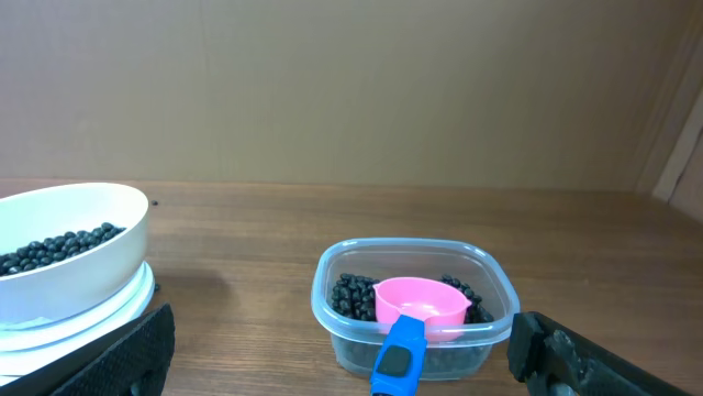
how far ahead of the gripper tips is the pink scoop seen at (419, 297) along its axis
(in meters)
0.169 m
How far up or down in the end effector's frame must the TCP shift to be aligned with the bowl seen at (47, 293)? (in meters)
Down: 0.100 m
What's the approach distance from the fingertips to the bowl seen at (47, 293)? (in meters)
0.132 m
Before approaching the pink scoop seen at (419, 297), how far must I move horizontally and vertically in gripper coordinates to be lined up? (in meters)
Right: 0.059 m and down: 0.132 m
